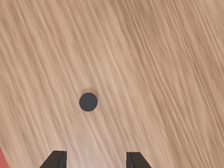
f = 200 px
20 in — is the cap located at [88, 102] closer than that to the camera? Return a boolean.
true

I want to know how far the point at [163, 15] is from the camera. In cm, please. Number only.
29.0

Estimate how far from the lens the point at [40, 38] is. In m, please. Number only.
0.283

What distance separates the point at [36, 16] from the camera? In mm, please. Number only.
280

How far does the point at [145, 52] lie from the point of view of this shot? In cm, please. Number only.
29.2

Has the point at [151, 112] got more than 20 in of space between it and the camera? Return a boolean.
false

